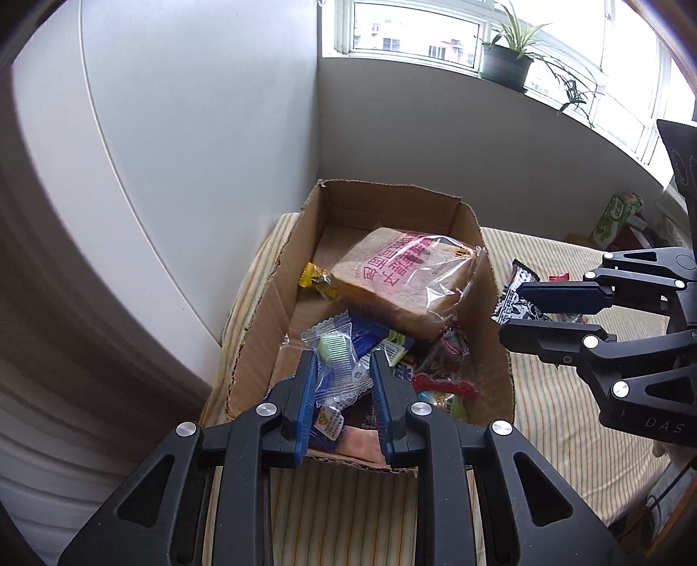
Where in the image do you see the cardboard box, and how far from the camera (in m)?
(462, 227), 0.261 m

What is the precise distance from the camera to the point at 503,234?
0.32 metres

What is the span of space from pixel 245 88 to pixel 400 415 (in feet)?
0.91

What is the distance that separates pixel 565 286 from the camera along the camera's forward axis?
0.10 meters

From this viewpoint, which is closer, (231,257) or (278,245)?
(231,257)

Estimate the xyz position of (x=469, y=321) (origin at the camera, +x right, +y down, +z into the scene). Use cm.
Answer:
(10.8, 2.8, 21.2)

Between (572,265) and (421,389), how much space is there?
33.4 centimetres

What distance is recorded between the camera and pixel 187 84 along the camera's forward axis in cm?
10.8

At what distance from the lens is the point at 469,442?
0.06m

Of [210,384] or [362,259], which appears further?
[362,259]

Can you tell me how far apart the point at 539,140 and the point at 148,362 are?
0.93 metres

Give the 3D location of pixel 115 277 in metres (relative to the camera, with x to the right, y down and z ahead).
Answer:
(-0.096, -0.005, 0.082)

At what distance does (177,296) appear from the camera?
0.14 meters

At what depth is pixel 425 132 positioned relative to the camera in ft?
1.92

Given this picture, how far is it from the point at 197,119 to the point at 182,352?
15.2 cm

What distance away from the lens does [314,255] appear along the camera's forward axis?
0.912 ft

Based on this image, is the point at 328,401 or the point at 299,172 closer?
the point at 328,401

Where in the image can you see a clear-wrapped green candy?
[336,353]

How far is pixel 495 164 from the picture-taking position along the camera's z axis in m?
0.62
